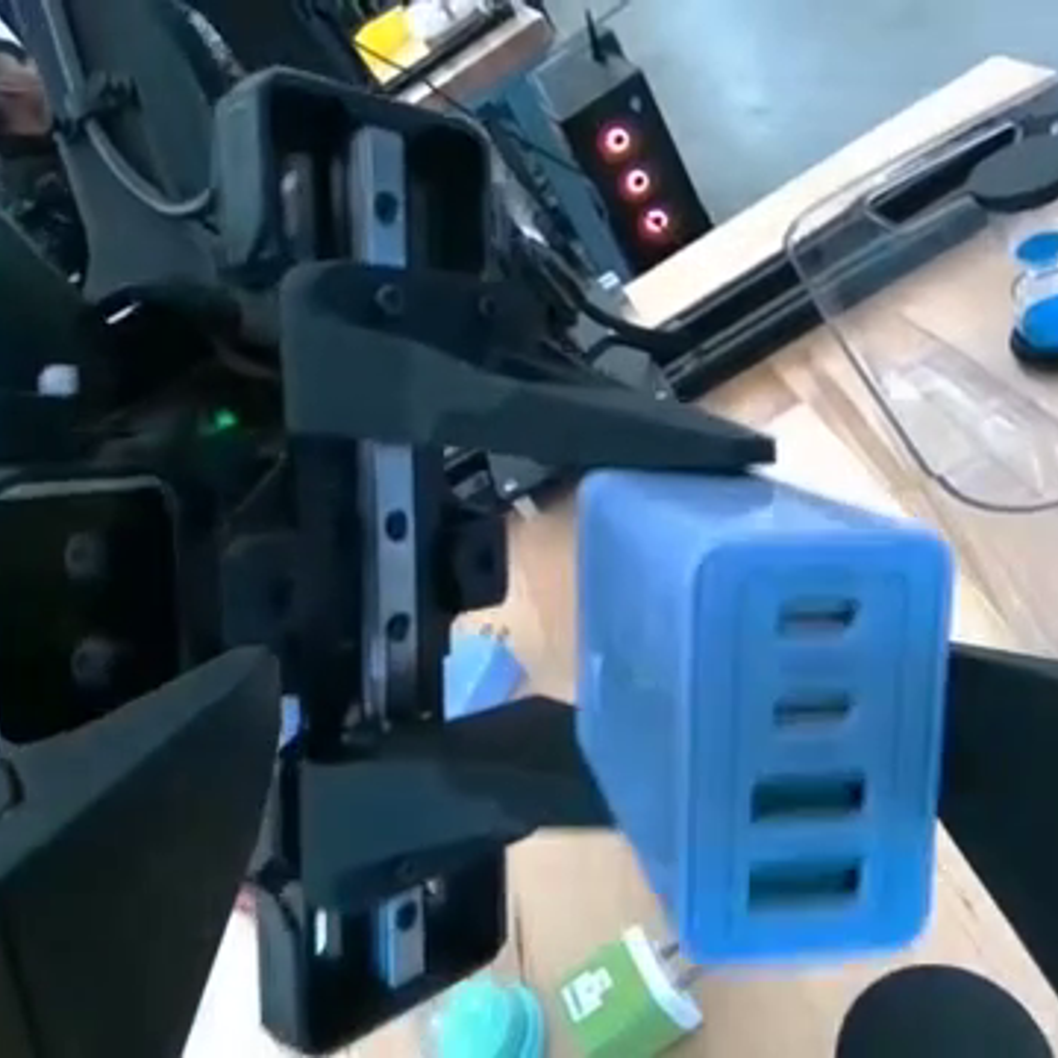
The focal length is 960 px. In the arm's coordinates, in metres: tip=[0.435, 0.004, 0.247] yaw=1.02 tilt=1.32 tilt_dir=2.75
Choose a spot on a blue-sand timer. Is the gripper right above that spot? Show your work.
Blue-sand timer: pixel (1027, 180)
Spot straight below the gripper: (618, 706)
Error right in the picture ≈ 0.153 m
Error up in the picture ≈ 0.339 m
Picture right, in the arm's axes = (cos(yaw), sin(yaw)) = (cos(1.02), sin(1.02)) = (0.523, 0.852)
Picture up, in the arm's axes = (-sin(yaw), cos(yaw)) = (-0.852, 0.523)
Move = error right × picture right + error up × picture up = 0.153 × (0.523, 0.852) + 0.339 × (-0.852, 0.523) = (-0.209, 0.308) m
New position = tip + move = (0.435, 0.004) + (-0.209, 0.308) = (0.226, 0.312) m
Length of the move = √((-0.209)² + 0.308²) = 0.372 m
Lined up (within 0.02 m)? 0.372 ≥ 0.02, so no
